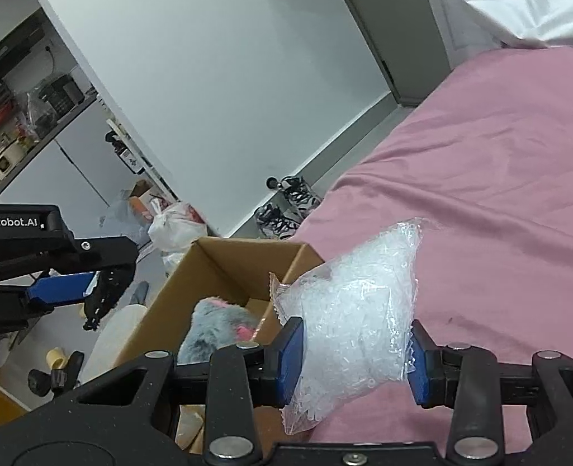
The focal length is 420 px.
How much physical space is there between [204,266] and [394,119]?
4.481 ft

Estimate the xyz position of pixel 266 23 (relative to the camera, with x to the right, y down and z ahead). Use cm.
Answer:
(-8.9, -71.6, 131.0)

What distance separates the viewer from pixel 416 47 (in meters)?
1.338

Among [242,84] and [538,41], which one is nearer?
[538,41]

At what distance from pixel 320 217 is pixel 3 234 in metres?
0.376

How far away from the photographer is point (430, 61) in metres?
1.330

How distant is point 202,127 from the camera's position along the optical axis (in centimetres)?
132.5

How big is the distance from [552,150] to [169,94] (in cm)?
116.2

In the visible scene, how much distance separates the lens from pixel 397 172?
1.494 ft

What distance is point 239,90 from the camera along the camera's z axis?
4.409 ft

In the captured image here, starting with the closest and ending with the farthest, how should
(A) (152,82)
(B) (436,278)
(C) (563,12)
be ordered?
1. (B) (436,278)
2. (C) (563,12)
3. (A) (152,82)

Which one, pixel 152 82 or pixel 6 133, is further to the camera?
pixel 6 133

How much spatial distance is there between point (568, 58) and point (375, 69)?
1240 mm

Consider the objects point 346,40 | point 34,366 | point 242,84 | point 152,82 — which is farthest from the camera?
point 34,366

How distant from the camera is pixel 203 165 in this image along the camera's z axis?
136.4cm

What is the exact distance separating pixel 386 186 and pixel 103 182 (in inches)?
86.92

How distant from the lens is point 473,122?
432mm

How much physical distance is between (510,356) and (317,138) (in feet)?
4.499

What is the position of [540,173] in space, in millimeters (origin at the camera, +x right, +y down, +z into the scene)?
(228, -54, 324)

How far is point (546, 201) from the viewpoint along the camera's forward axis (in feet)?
0.977

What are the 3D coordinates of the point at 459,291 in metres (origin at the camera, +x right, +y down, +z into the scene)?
(0.130, 0.045, 0.295)

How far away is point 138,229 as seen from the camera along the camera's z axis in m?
1.993

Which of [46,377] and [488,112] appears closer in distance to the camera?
[488,112]
